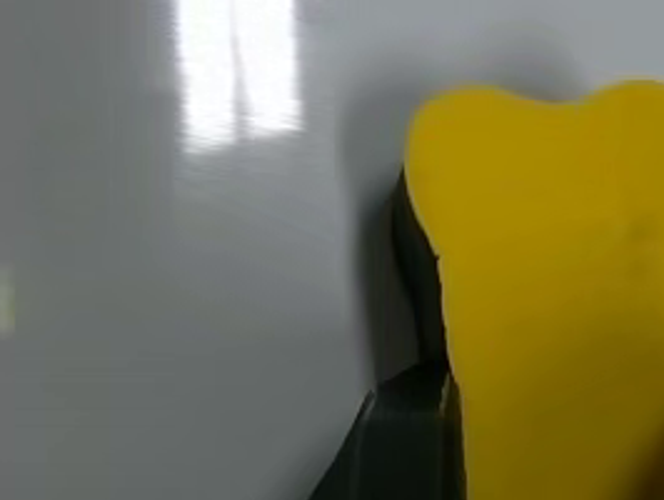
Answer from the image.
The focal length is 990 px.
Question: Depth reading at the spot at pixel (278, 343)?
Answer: 11.7 cm

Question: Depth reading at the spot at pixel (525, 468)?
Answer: 8.9 cm

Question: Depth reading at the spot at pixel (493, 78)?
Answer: 12.4 cm

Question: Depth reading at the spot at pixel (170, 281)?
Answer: 11.6 cm

